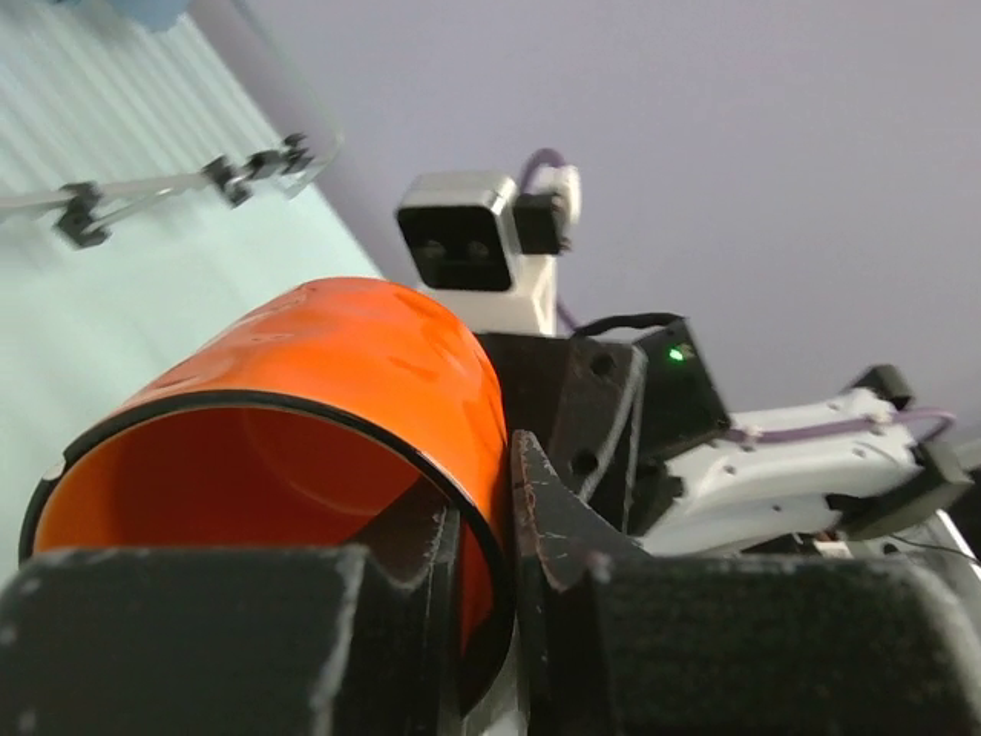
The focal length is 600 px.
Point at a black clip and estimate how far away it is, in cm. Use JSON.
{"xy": [80, 226], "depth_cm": 36.3}
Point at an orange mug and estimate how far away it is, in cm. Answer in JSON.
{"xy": [348, 390], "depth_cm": 10.1}
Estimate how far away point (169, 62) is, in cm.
59.3
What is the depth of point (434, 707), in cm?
7.3
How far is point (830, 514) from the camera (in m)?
0.431
